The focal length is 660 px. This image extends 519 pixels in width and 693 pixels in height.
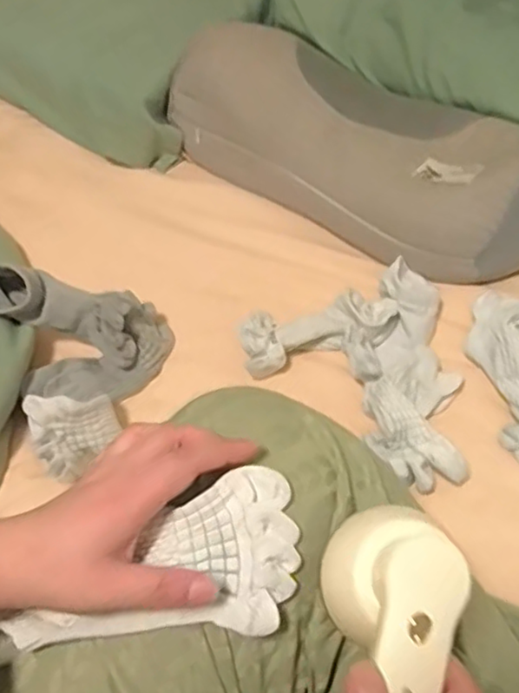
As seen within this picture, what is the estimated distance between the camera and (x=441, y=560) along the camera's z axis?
0.312 m

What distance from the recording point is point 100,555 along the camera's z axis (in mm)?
342

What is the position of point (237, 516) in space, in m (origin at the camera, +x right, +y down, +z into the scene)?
(-0.013, 0.098, 0.375)

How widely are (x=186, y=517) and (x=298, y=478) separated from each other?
0.074 meters

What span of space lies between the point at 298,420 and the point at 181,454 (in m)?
0.100

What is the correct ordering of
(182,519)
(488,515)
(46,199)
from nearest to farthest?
(182,519) → (488,515) → (46,199)

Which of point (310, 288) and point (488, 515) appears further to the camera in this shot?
point (310, 288)

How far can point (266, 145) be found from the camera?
31.28 inches

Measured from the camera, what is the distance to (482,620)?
16.89 inches

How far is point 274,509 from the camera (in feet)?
1.242

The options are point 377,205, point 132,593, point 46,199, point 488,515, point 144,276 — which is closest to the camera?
point 132,593

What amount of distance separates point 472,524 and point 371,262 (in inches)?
12.13

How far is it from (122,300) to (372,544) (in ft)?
1.303

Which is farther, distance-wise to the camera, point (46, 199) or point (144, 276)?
point (46, 199)

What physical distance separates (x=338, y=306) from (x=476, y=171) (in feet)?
0.628

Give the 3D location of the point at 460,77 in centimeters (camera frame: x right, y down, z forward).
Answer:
(22.0, -29.2, 73.1)

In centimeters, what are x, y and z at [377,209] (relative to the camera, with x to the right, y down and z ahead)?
(12.6, -14.5, 70.6)

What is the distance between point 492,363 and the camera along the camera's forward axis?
0.601 m

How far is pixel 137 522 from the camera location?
0.351m

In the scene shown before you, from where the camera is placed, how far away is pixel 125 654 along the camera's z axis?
0.360 m

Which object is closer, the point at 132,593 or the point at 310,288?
the point at 132,593

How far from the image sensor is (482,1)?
0.682 meters

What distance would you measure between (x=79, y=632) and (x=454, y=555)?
21.1 cm
